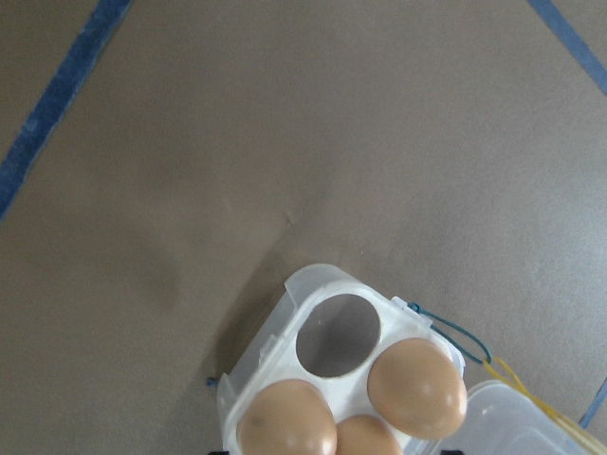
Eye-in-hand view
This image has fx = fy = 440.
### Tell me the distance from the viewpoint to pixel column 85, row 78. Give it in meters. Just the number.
0.170

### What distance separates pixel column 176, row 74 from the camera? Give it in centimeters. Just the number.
17.9

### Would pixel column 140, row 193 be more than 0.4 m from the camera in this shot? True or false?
false

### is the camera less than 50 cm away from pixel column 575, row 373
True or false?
true

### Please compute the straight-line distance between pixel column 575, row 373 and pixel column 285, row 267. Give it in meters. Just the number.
0.234

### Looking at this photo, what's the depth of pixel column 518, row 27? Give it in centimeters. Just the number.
22.6

